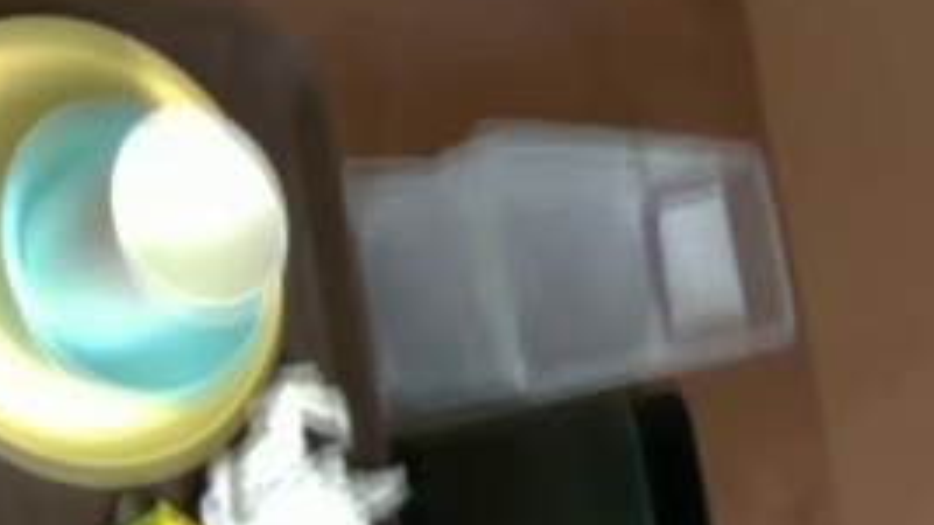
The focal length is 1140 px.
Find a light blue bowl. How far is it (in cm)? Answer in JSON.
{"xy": [113, 334], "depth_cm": 44.1}
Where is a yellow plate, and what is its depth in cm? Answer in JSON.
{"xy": [99, 435], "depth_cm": 46.7}
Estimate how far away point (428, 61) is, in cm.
68.4
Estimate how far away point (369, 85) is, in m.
0.64
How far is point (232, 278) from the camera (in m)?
0.43
